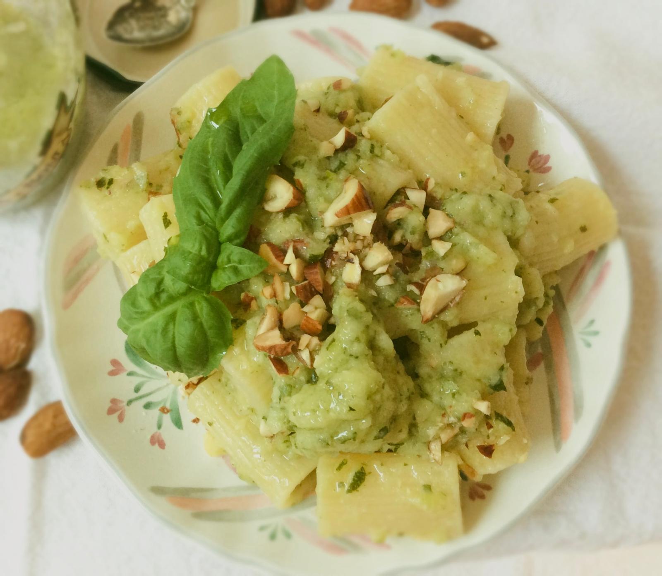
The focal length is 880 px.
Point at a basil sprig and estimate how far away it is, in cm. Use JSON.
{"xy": [210, 225], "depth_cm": 26.6}
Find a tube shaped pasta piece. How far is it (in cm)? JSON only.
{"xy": [389, 496], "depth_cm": 27.9}
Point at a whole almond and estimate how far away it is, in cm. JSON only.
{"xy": [466, 34], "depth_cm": 34.7}
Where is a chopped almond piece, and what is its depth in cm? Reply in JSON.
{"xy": [347, 204], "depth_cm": 26.4}
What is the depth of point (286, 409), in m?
0.27
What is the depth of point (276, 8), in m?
0.36
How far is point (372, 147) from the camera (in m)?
0.28
